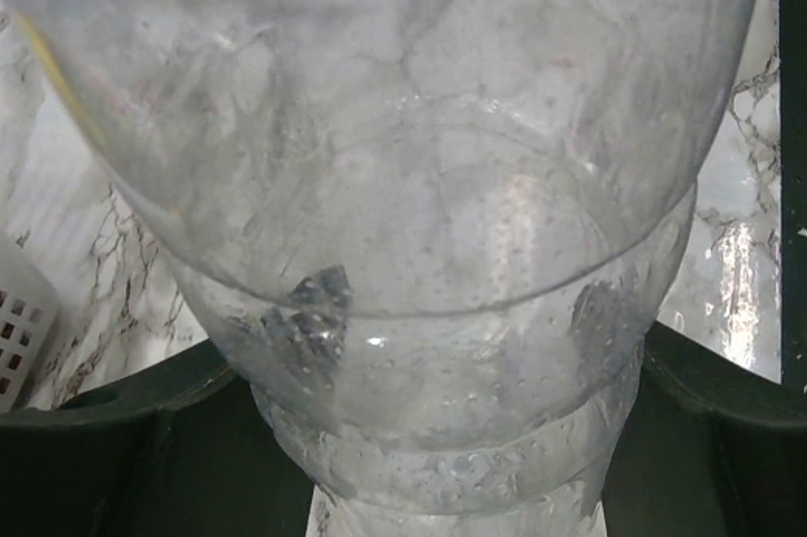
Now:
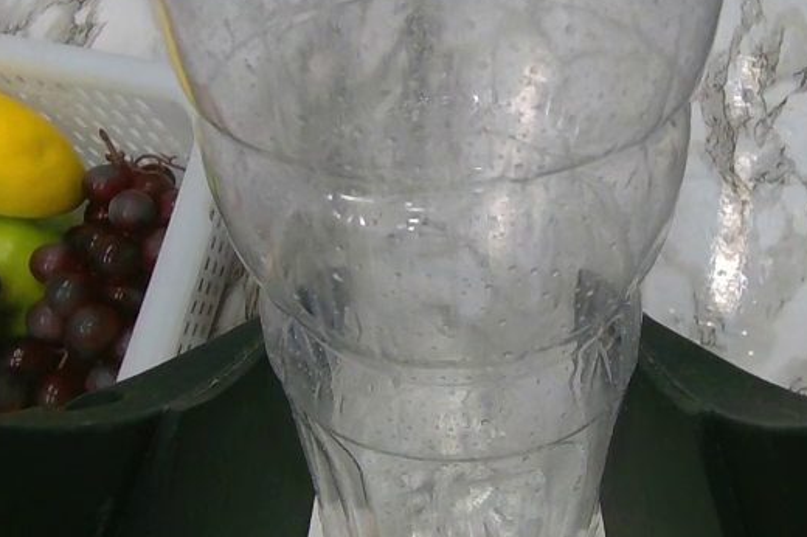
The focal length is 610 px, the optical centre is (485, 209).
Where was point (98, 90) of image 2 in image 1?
out of view
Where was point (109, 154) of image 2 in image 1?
out of view
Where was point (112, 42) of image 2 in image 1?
out of view
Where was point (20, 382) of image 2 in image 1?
out of view
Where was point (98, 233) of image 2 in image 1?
out of view
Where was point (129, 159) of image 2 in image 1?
out of view
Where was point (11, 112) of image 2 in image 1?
out of view
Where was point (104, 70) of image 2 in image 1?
out of view
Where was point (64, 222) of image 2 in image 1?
out of view
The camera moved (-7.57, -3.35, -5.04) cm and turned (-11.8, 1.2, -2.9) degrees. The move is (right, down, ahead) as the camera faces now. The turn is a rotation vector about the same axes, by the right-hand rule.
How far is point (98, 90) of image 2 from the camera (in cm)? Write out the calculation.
Same point in image 1: out of view, so can't triangulate
Estimated depth ≈ 26.8 cm
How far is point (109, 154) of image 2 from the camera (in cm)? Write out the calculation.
Same point in image 1: out of view, so can't triangulate
Estimated depth ≈ 30.7 cm
